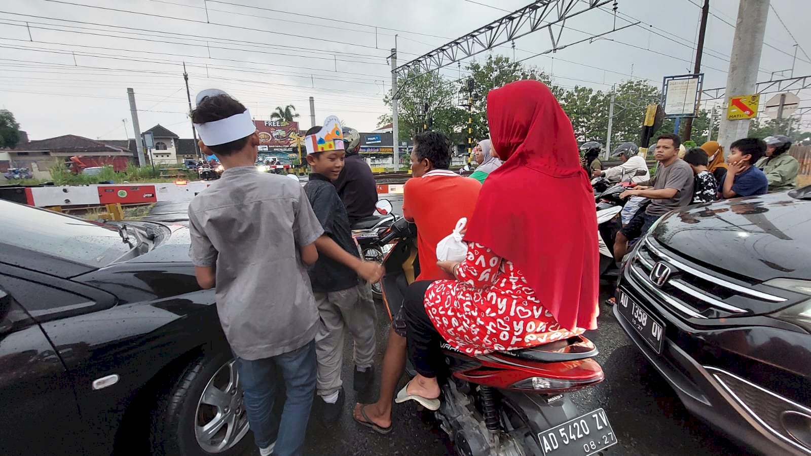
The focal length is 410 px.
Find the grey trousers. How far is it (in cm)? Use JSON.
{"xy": [335, 329], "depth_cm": 214.5}
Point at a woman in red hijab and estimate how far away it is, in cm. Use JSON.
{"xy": [513, 246], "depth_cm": 134.1}
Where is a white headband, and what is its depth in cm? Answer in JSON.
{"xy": [226, 129], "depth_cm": 149.5}
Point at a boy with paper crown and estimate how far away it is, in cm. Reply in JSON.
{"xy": [338, 274], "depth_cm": 203.2}
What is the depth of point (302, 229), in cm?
163.0
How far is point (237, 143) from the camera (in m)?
1.530
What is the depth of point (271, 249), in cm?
154.4
